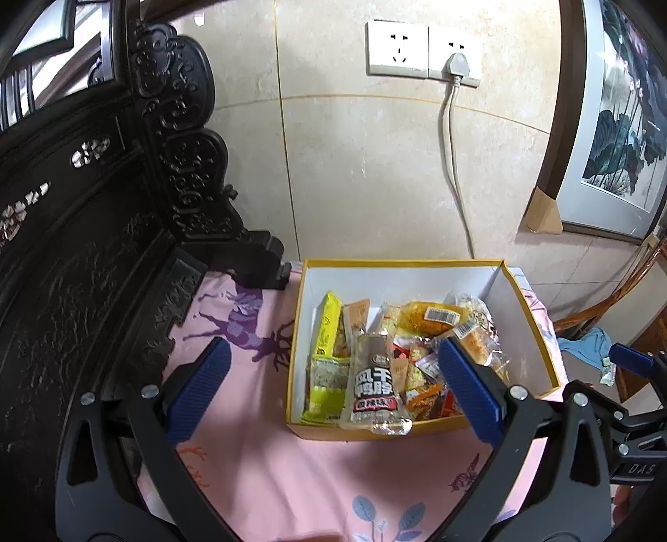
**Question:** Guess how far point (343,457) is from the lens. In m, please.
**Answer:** 0.263 m

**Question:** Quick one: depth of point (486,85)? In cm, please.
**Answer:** 26.5 cm

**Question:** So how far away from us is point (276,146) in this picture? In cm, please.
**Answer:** 37.0 cm

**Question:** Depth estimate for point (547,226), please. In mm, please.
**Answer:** 368 mm

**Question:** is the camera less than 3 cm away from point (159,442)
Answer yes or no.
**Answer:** no

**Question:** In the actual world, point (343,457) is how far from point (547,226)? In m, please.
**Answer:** 0.535 m

